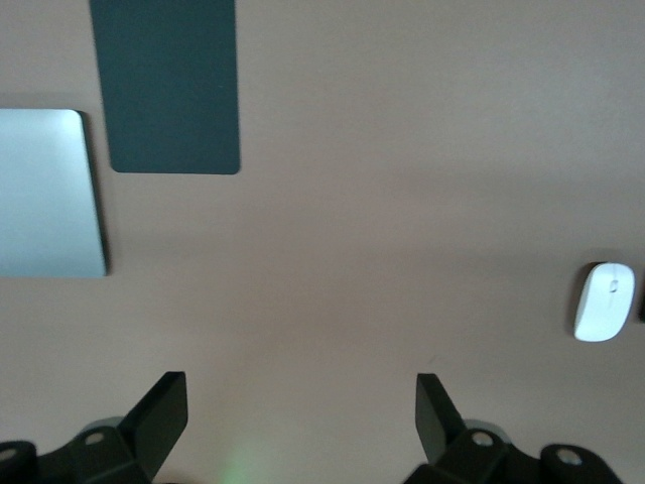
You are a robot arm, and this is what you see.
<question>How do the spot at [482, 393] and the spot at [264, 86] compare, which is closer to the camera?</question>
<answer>the spot at [264, 86]</answer>
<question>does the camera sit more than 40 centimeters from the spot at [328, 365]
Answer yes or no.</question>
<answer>yes</answer>
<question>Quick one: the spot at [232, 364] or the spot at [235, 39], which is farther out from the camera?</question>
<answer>the spot at [232, 364]</answer>
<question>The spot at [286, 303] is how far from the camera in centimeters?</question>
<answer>53.4 centimeters</answer>
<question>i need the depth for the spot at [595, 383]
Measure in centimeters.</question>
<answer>56.4 centimeters</answer>
